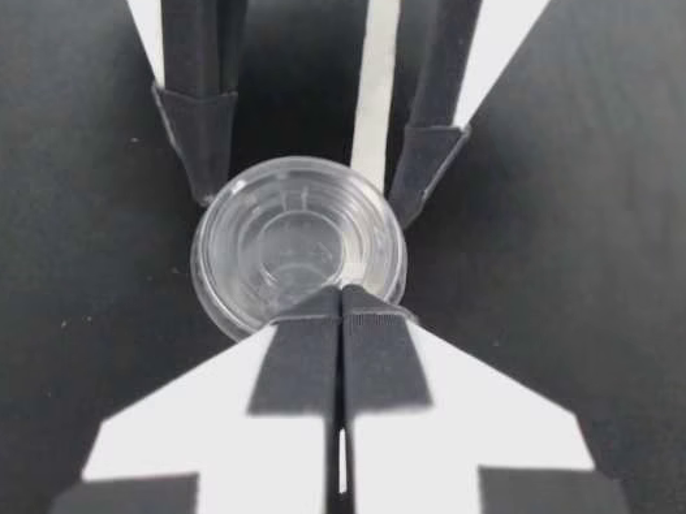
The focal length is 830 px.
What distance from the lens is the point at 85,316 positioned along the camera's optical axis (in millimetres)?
194

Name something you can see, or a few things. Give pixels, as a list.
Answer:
- cup (297,240)

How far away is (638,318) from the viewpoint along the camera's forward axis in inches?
8.09

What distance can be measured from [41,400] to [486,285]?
10.8cm

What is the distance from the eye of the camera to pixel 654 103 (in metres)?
0.228

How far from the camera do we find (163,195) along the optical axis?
0.206 m

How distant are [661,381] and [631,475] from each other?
0.025 meters

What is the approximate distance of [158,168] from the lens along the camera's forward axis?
20.9cm

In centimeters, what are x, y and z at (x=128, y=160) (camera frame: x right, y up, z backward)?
(-5.4, 2.4, -20.9)

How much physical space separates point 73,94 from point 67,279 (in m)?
0.050

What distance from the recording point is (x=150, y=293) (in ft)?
0.647

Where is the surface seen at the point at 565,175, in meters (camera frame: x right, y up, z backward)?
(0.058, 0.022, -0.218)

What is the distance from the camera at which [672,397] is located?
199mm

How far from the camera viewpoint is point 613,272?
0.209 meters

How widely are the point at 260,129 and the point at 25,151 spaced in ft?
0.193
